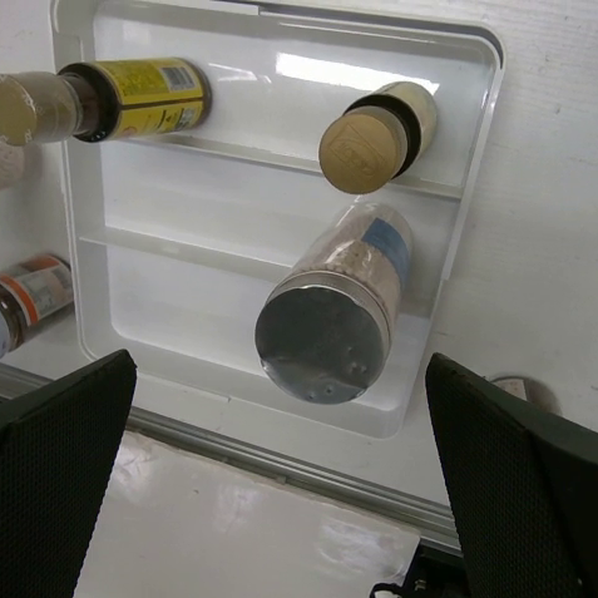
Is 400mm more than the distance from the fingertips to the white tray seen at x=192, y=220? Yes or no?
Answer: Yes
